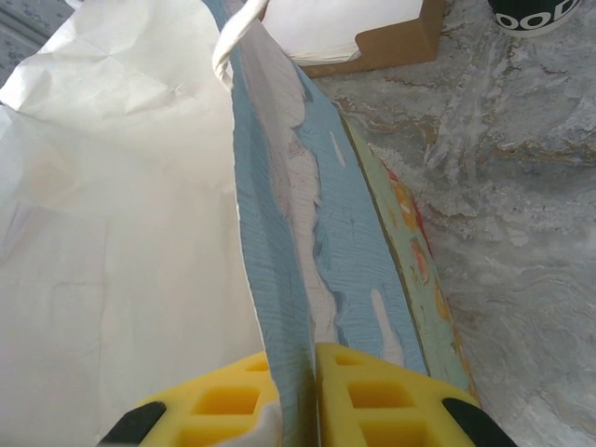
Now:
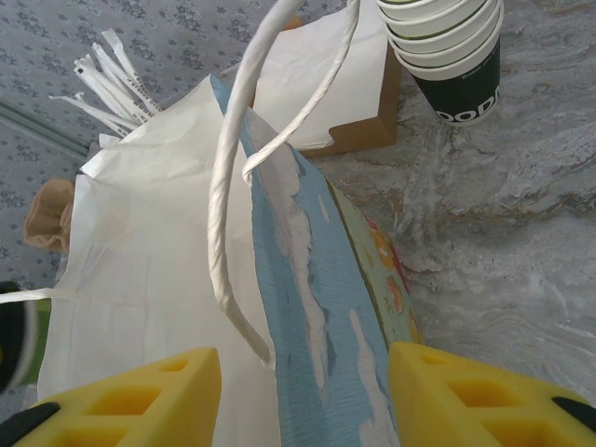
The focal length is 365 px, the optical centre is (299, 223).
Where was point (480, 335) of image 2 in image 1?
[515, 295]
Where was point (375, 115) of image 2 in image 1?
[416, 16]
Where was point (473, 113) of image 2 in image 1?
[547, 16]
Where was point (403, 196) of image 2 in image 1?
[439, 125]
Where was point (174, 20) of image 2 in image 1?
out of view
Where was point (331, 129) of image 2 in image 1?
[358, 36]
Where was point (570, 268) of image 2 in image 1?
out of view
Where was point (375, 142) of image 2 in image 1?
[411, 55]
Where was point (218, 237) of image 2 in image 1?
moved
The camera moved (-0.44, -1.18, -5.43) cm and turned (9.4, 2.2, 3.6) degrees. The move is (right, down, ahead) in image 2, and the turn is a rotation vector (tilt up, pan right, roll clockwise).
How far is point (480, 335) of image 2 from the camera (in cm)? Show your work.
In image 1: (515, 295)
Lens distortion: small
Without the rotation = (515, 295) rotated by (-9.4, -2.2, -3.6) degrees = (511, 344)
Disparity in x = 511 - 480 = 31 px
Pixels from centre = 511 - 299 = 212 px
Depth = (focal length * move right - pixels from centre * move ahead) / disparity = (365 * (-0.44) - 212 * (-5.43)) / 31 = (-160.6 - (-1151.16)) / 31 = 990.56 / 31 = 32.0 cm
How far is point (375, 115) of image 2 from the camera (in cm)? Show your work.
In image 1: (416, 16)
Lens distortion: small
Without the rotation = (416, 16) rotated by (-9.4, -2.2, -3.6) degrees = (382, 85)
Disparity in y = 85 - 115 = -30 px
Pixels from centre = 85 - 223 = -138 px
Depth = (focal length * move down - pixels from centre * move ahead) / disparity = (365 * (-1.18) - (-138) * (-5.43)) / (-30) = (-430.7 - 749.34) / (-30) = -1180.04 / (-30) = 39.3 cm
